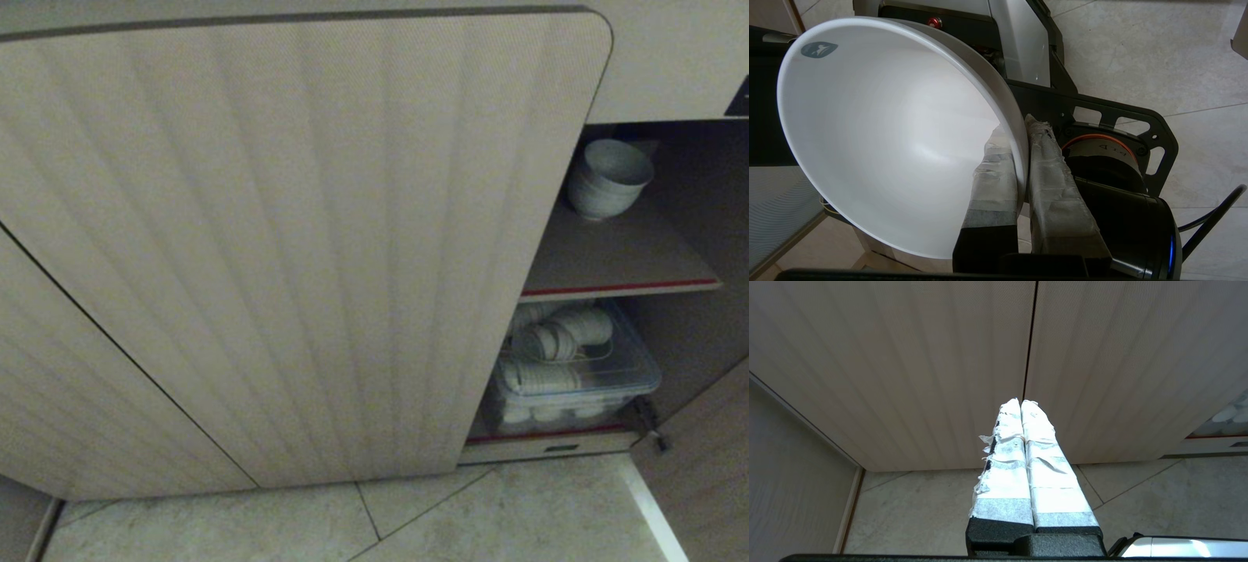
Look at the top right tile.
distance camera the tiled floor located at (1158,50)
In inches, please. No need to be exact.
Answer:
23 in
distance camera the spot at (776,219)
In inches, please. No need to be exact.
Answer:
46 in
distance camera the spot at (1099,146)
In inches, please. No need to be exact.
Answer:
9 in
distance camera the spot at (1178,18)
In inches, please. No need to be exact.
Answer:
21 in
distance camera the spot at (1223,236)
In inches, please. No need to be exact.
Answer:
31 in
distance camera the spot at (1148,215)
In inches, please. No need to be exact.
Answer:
6 in
